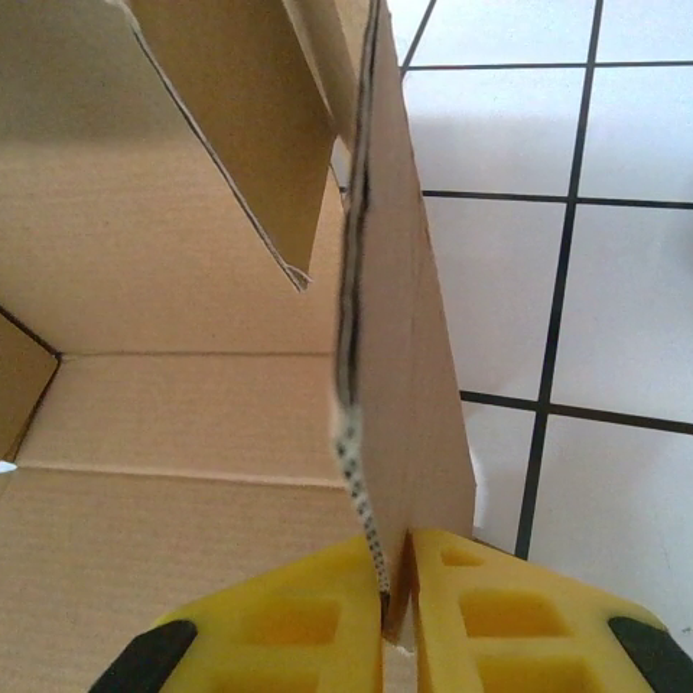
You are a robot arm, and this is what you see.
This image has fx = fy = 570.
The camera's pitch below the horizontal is 53 deg.
